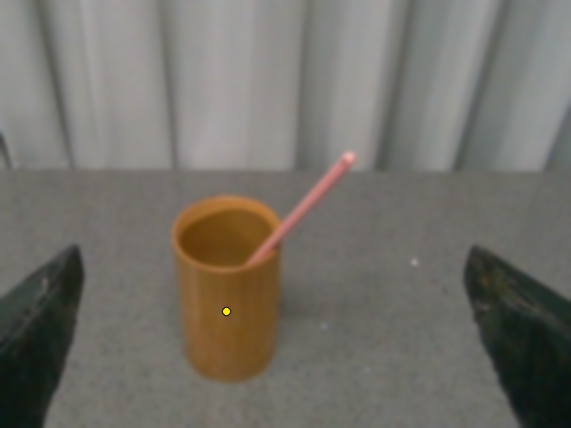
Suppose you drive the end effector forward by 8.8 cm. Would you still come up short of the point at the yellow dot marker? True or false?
True
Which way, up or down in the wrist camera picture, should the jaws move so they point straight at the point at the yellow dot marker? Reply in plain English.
Down, in the camera frame.
